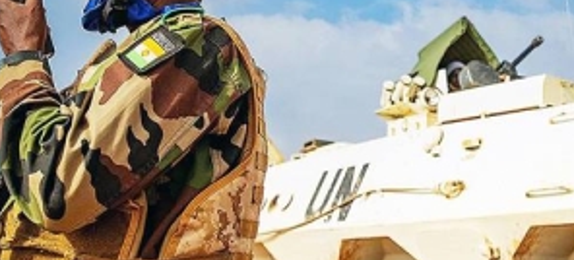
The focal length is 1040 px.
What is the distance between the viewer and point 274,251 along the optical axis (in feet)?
26.5

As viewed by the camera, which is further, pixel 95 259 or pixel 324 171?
pixel 324 171

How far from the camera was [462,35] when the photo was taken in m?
9.30

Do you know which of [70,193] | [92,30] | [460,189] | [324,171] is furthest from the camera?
[324,171]

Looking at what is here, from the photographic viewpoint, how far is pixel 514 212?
19.3 feet

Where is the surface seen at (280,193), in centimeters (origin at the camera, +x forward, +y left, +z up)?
(851, 5, -51)

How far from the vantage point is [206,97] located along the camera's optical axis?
2.30 m

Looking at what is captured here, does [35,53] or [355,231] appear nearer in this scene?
[35,53]

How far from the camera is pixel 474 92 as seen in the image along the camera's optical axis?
6.92 metres

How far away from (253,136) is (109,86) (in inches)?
16.0

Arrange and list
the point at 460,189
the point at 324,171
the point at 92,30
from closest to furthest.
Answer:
the point at 92,30
the point at 460,189
the point at 324,171

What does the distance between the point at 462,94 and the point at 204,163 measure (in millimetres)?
4864

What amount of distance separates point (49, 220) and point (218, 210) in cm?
37

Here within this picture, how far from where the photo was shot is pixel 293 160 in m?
8.81

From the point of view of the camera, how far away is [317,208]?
7785 millimetres

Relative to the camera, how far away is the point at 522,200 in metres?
5.90

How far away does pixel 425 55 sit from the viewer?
913 cm

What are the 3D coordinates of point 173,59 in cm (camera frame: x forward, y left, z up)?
(225, 24, 15)

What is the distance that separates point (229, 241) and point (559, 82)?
467 centimetres

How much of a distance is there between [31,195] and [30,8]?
486mm

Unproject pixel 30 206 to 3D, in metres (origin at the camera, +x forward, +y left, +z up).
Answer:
(2.24, 0.53, -0.16)

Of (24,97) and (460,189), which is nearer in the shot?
(24,97)

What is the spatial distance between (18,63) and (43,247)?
1.34 feet
